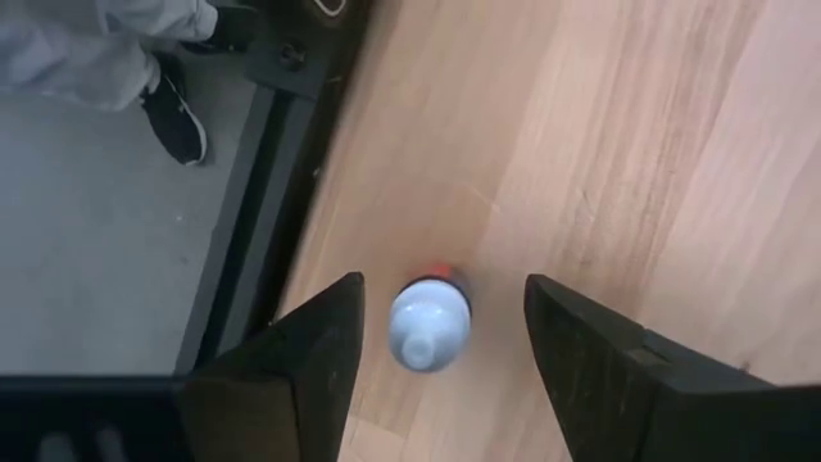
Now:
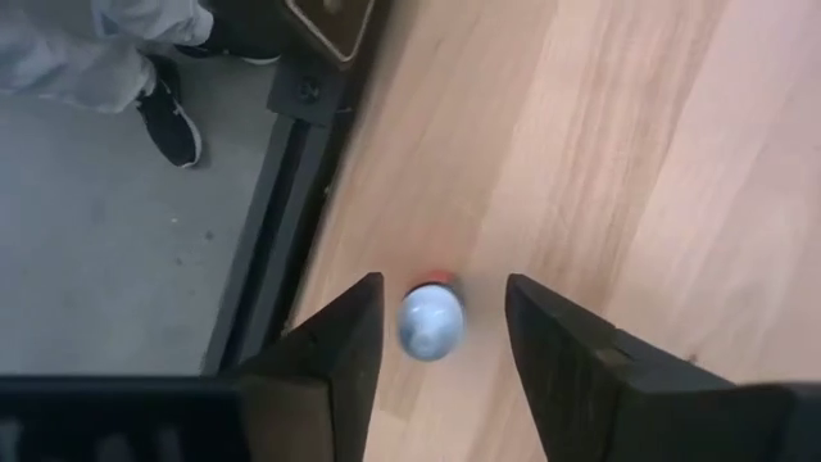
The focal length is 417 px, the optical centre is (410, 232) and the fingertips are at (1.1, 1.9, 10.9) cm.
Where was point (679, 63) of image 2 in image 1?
[729, 15]
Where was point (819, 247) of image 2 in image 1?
out of view
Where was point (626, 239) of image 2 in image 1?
[664, 227]
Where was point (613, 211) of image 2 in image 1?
[648, 194]
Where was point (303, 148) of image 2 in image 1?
[285, 123]
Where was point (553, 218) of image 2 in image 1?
[576, 203]
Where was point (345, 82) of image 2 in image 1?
[334, 46]
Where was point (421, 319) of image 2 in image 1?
[416, 321]
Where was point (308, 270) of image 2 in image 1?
[295, 261]
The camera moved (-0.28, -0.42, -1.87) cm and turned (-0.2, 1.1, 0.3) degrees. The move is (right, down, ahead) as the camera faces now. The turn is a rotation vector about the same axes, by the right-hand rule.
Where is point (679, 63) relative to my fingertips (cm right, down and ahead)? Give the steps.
Match in image 1: (729, 15)
Lens distortion: small
Without the rotation = (729, 15) rotated by (0.2, -1.1, -0.3) degrees = (716, 15)
Parallax in y = 15 − 63 = -48 px
Pixels from centre = 15 − 232 = -217 px
Depth = (focal length × move down − pixels from centre × move ahead) ÷ parallax = (417 × (-0.42) − (-217) × (-1.87)) ÷ (-48) = (-175.14 − 405.79) ÷ (-48) = -580.93 ÷ (-48) = 12.1 cm
Right of the camera = (x − centre x) × depth ÷ focal length = (679 − 410) × 12.1 ÷ 417 = 7.8 cm
Down from the camera = (y − centre y) × depth ÷ focal length = (63 − 232) × 12.1 ÷ 417 = -4.9 cm
Offset = (right, down, depth) − fingertips = (7.8, -4.9, 12.1) − (1.1, 1.9, 10.9) = (6.7, -6.8, 1.2) cm
Would closing now pinch that exact spot? no
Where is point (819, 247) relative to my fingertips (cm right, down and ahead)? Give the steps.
Match in image 1: out of view, so can't triangulate
Estimated depth ≈ 12.0 cm
Right of the camera = (x − centre x) × depth ÷ focal length = (819 − 410) × 12.0 ÷ 417 = 11.8 cm
Down from the camera = (y − centre y) × depth ÷ focal length = (247 − 232) × 12.0 ÷ 417 = 0.4 cm
Offset = (right, down, depth) − fingertips = (11.8, 0.4, 12.0) − (1.1, 1.9, 10.9) = (10.7, -1.5, 1.1) cm
Would closing now pinch that exact spot? no
